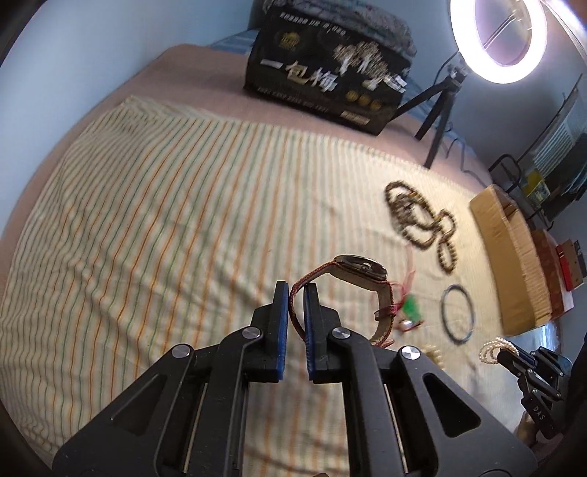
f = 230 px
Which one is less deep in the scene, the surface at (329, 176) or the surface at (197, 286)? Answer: The surface at (197, 286).
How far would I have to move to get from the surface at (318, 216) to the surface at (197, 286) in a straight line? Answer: Approximately 0.120 metres.
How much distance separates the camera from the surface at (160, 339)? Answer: Approximately 0.116 metres.
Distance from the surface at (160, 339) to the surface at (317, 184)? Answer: Approximately 0.196 metres.
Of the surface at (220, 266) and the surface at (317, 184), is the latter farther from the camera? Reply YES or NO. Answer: YES.
